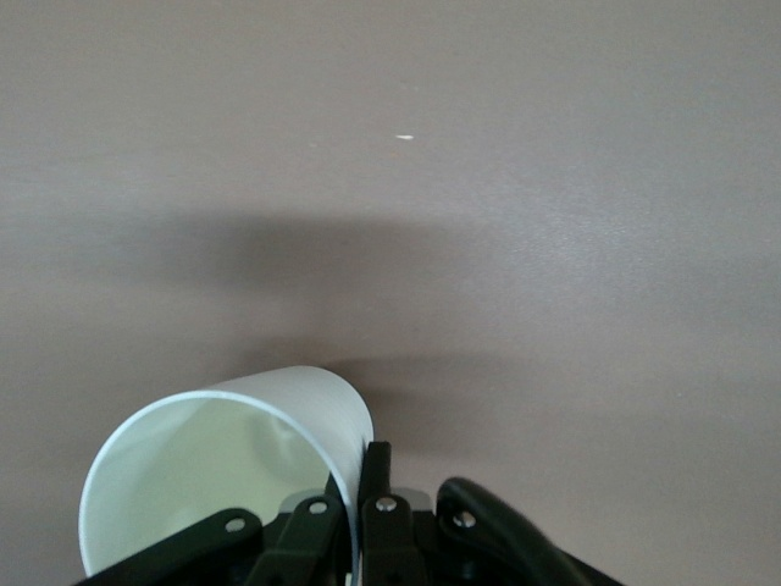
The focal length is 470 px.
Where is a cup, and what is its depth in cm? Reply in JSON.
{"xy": [248, 442], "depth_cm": 18.8}
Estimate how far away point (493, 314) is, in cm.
20.6
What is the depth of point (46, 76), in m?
0.206
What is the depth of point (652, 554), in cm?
21.3
